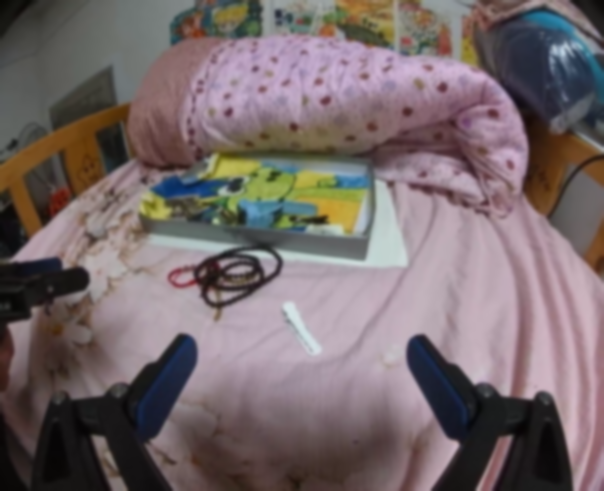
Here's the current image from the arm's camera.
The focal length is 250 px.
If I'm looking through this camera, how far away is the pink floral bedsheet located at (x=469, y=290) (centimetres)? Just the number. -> 22.0
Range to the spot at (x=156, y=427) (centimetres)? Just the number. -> 5.8
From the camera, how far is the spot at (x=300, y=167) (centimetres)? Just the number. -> 48.6
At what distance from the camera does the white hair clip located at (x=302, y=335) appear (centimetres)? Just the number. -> 20.8
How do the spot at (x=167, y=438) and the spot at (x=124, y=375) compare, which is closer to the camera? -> spot at (x=167, y=438)
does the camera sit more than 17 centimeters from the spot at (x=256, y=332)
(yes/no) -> yes
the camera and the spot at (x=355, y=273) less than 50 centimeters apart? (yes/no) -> yes
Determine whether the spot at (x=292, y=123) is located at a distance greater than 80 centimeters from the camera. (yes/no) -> no
